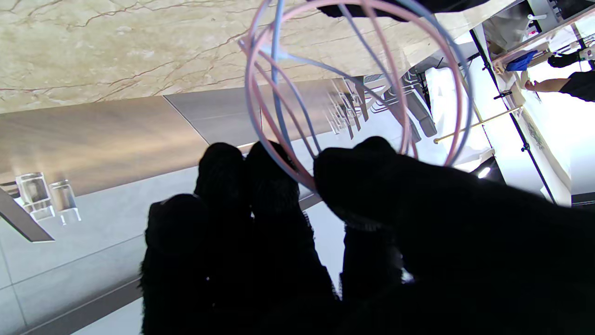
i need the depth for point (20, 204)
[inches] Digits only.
13.3

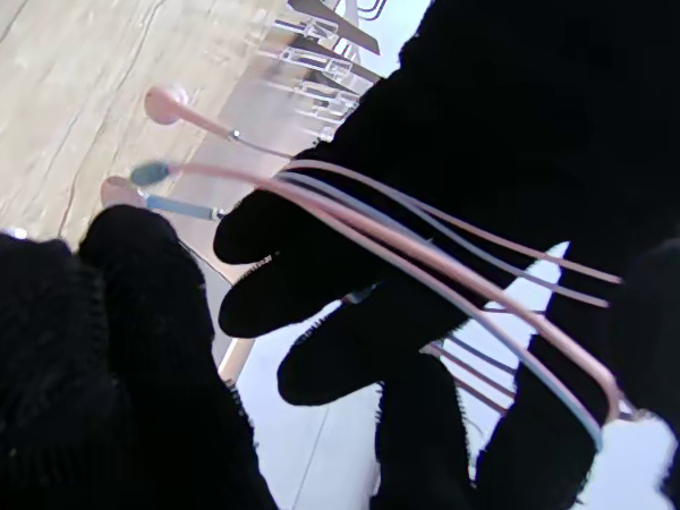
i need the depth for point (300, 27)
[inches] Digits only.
35.9

